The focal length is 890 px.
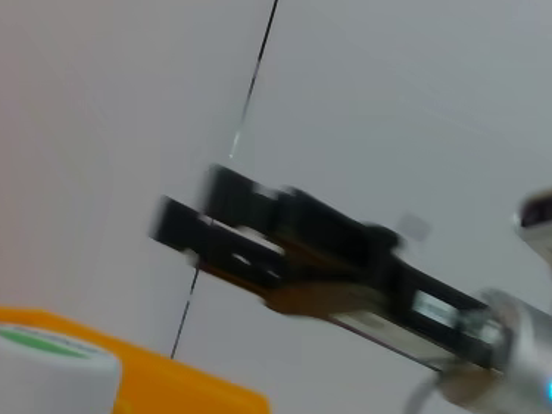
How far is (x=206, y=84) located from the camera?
0.79 metres

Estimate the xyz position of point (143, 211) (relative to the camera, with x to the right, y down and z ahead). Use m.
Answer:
(-0.110, 0.004, 0.747)

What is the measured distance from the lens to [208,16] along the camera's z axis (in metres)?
0.76

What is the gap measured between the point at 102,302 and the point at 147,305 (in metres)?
0.09

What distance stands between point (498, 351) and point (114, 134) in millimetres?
368

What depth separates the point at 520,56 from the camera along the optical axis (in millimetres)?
815

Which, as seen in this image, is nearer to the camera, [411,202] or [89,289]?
[89,289]

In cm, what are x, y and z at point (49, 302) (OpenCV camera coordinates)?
(-16.4, 7.0, 65.2)

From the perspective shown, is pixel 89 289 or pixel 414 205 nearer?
pixel 89 289

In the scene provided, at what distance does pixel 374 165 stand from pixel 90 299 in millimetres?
295

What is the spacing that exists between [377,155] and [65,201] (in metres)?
0.32

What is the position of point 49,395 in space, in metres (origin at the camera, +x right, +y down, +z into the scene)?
(-0.042, 0.035, 0.166)

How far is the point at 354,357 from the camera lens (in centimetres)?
83.1

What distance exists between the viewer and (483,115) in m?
0.82

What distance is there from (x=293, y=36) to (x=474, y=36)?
0.554ft

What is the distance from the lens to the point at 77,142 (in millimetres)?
631

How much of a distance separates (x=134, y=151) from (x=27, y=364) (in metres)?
0.55

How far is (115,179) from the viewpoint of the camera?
0.69 meters

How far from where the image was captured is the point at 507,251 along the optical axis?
2.632 ft

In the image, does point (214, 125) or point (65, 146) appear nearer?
point (65, 146)

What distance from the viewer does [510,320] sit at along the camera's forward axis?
410 mm
